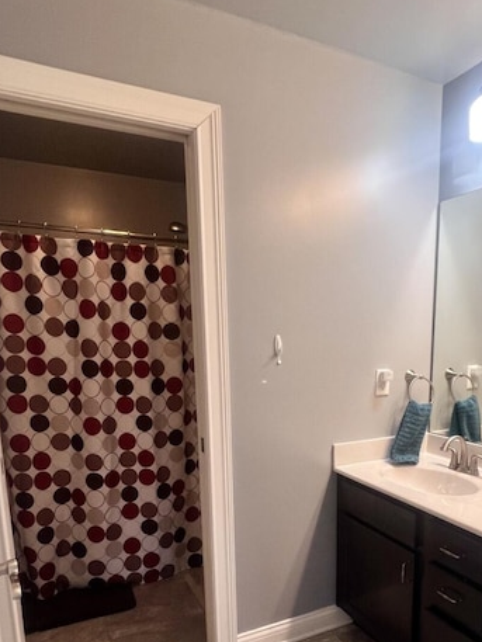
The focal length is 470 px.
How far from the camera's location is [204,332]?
1807 millimetres

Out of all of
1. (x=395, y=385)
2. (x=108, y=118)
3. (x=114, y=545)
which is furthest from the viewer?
(x=114, y=545)

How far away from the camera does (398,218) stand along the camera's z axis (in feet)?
7.10

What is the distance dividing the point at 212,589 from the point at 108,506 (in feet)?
3.32

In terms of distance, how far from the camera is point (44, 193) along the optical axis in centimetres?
295

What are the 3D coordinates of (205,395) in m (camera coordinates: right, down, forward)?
(-0.13, 0.30, 1.81)

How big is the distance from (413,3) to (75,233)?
6.27 ft

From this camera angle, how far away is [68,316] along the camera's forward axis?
256cm

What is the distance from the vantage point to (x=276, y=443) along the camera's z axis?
74.6 inches

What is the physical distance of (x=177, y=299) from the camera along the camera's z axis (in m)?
2.79

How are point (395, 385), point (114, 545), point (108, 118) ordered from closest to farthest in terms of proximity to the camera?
point (108, 118)
point (395, 385)
point (114, 545)

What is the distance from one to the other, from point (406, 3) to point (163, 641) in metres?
2.63

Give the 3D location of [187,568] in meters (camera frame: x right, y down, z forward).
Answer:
(-0.33, 1.52, 2.67)

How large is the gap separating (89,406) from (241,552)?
1214 millimetres

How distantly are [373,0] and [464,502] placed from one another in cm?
170

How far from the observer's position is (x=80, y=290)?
2575mm

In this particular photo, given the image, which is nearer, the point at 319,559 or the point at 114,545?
the point at 319,559

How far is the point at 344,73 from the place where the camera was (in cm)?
209

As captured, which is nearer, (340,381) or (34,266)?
(340,381)

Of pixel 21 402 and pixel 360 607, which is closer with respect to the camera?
pixel 360 607

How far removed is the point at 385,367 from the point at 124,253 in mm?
1464

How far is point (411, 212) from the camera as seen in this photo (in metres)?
2.19

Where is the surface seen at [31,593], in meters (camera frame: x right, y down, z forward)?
(-1.12, 1.46, 2.37)
